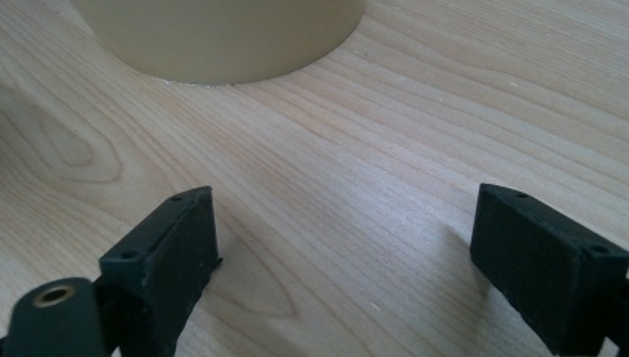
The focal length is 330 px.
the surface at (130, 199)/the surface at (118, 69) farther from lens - the surface at (118, 69)
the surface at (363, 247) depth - 10.2 cm
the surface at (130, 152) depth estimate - 11.9 cm
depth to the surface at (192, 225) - 6.9 cm
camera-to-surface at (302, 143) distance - 12.1 cm
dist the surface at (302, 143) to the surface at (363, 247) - 4.3 cm
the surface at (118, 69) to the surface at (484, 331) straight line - 16.3 cm
